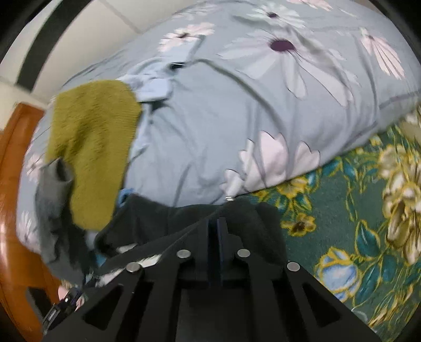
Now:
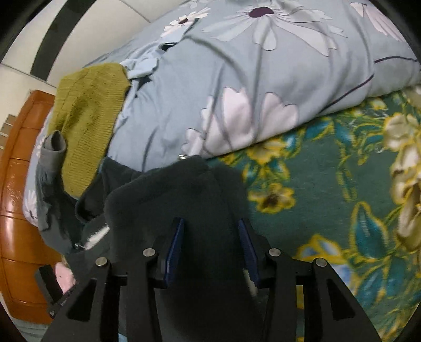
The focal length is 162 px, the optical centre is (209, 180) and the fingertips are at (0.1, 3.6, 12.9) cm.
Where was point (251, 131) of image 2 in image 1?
[284, 172]
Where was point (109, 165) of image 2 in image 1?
[137, 202]
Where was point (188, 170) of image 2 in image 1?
[236, 209]
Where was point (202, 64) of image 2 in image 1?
[233, 101]
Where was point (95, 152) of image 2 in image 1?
[111, 183]
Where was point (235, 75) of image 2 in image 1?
[270, 120]
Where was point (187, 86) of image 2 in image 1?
[219, 123]
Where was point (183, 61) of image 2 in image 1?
[208, 93]
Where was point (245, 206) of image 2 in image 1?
[280, 233]
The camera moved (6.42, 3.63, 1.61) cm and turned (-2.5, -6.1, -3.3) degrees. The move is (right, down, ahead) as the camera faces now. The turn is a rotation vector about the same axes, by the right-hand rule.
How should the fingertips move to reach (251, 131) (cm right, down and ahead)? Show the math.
Match in image 1: (284, 172)
Lens distortion: too large to triangulate
Depth ≈ 14.5 cm
Right of the camera ≈ 4.0 cm
Down from the camera ≈ -4.7 cm
From the fingertips = (right, down, depth) − fingertips = (4.0, -4.7, 14.5) − (0.1, 3.6, 12.9) = (3.9, -8.3, 1.6) cm
Between the fingers? no
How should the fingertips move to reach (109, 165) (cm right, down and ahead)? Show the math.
Match in image 1: (137, 202)
Lens distortion: too large to triangulate
Depth ≈ 19.5 cm
Right of the camera ≈ -14.1 cm
Down from the camera ≈ -2.1 cm
From the fingertips = (right, down, depth) − fingertips = (-14.1, -2.1, 19.5) − (0.1, 3.6, 12.9) = (-14.2, -5.7, 6.6) cm
Between the fingers? no
